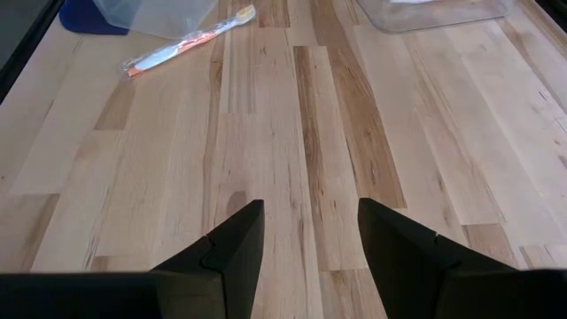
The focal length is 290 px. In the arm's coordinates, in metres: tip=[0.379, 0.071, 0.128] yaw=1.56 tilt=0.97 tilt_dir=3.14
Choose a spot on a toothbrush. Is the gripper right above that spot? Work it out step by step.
Toothbrush: pixel (199, 36)
Going straight down, the gripper lands at: (304, 284)
Offset right in the image ~ -0.127 m
Offset up in the image ~ 0.288 m
Image right, in the arm's axes = (cos(yaw), sin(yaw)) = (cos(1.56), sin(1.56)) = (0.011, 1.000)
Image up, in the arm's axes = (-sin(yaw), cos(yaw)) = (-1.000, 0.011)
Move = offset right * image right + offset up * image up = -0.127 * (0.011, 1.000) + 0.288 * (-1.000, 0.011) = (-0.289, -0.124) m
Goal = tip + move = (0.379, 0.071) + (-0.289, -0.124) = (0.090, -0.053) m
Distance to move = sqrt((-0.289)**2 + (-0.124)**2) = 0.314 m
Lined up (within 0.02 m)? 0.314 >= 0.02, so no
